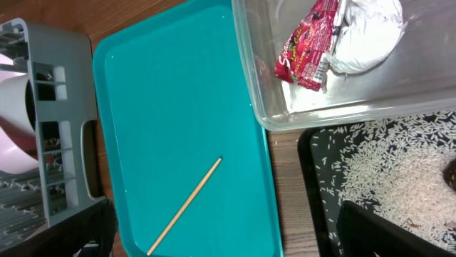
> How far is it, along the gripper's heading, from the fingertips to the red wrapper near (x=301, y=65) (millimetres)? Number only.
206
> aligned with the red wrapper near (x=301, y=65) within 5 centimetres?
No.
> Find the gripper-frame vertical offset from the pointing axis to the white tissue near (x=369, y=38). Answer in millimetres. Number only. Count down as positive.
-57
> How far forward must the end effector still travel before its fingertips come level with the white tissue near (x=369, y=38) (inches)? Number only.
6.6
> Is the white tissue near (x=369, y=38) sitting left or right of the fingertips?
right
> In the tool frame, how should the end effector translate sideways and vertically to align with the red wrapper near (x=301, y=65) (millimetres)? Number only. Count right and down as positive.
[88, -25]
